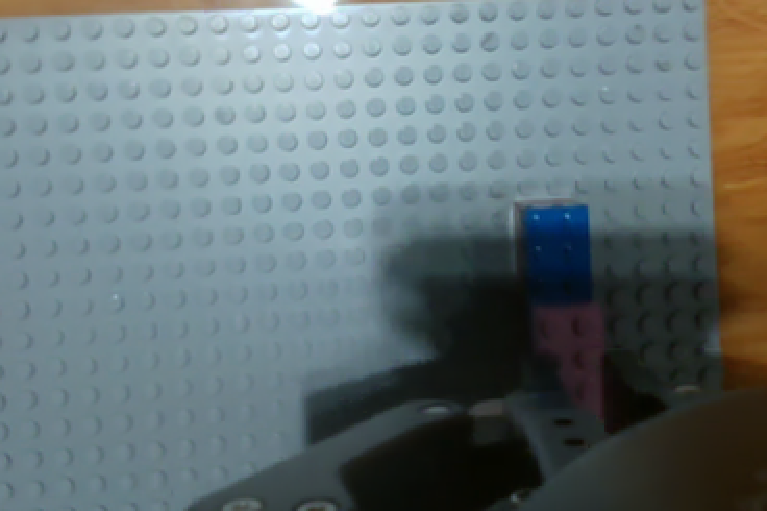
Fingers open to 1.1 inches. Is the blue block at (559, 274) narrow enough for them?
yes
Which side of the image would the blue block at (559, 274) move toward on its way to the grey studded baseplate, the left or the right?
left
